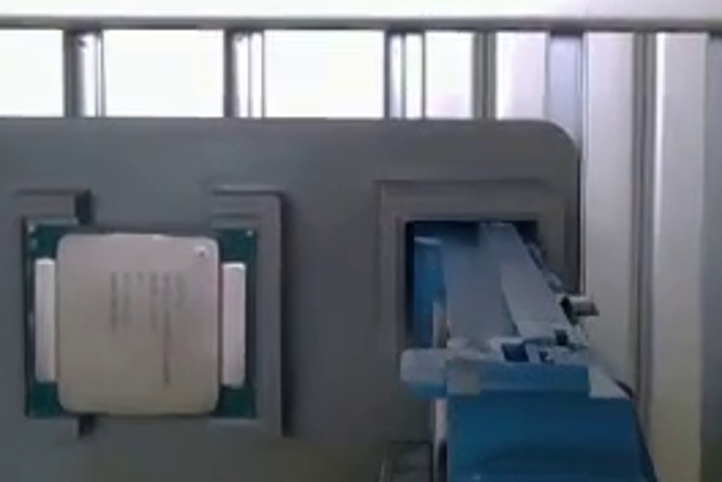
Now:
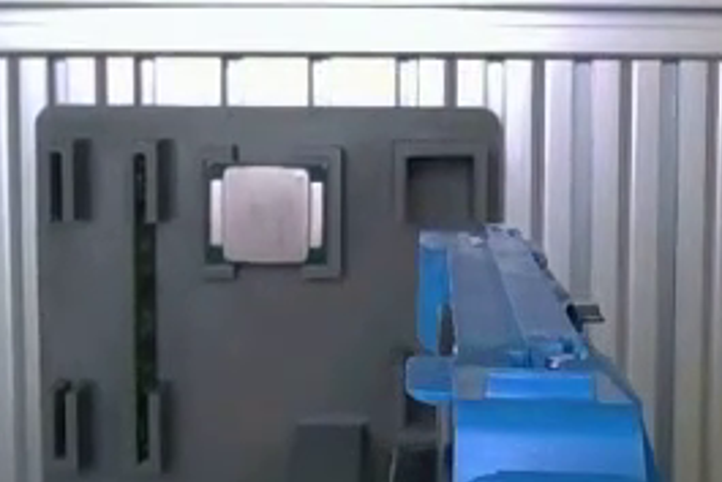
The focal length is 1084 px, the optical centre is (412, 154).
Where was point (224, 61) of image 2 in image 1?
[76, 24]
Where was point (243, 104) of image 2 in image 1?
[110, 103]
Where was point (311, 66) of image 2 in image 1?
[236, 34]
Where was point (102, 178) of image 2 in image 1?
out of view
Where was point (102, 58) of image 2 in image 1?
out of view
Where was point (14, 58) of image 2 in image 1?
out of view
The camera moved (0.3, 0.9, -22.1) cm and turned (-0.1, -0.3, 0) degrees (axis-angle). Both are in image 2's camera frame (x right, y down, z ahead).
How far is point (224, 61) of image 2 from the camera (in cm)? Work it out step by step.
In image 1: (76, 24)
Lens distortion: small
Corrected for the turn = (76, 24) rotated by (0.1, 0.3, 0) degrees = (82, 22)
Shift in x = 82 - 224 = -142 px
Pixels from centre = 82 - 412 = -330 px
Depth = (focal length × move right - pixels from centre × move ahead) / shift = (1084 × 0.3 - (-330) × (-22.1)) / (-142) = (325.2 - 7293) / (-142) = -6967.8 / (-142) = 49.1 cm
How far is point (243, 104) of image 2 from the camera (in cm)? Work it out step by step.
In image 1: (110, 103)
Lens distortion: small
Corrected for the turn = (110, 103) rotated by (0.1, 0.3, 0) degrees = (116, 101)
Shift in x = 116 - 243 = -127 px
Pixels from centre = 116 - 412 = -296 px
Depth = (focal length × move right - pixels from centre × move ahead) / shift = (1084 × 0.3 - (-296) × (-22.1)) / (-127) = (325.2 - 6541.6) / (-127) = -6216.4 / (-127) = 48.9 cm
